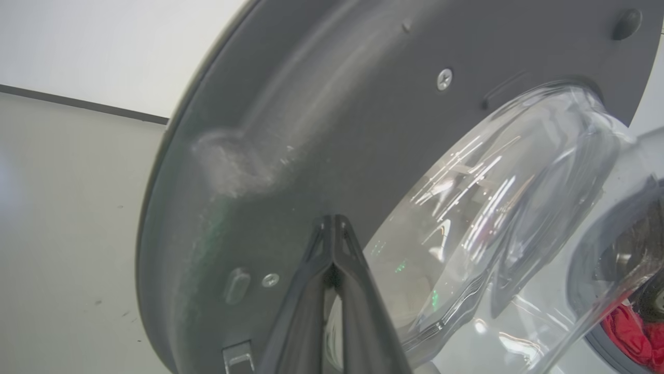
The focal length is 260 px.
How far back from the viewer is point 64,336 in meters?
0.407

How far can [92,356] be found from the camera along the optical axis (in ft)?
1.320

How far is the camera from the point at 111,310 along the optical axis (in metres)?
0.457

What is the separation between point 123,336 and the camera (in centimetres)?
44.0
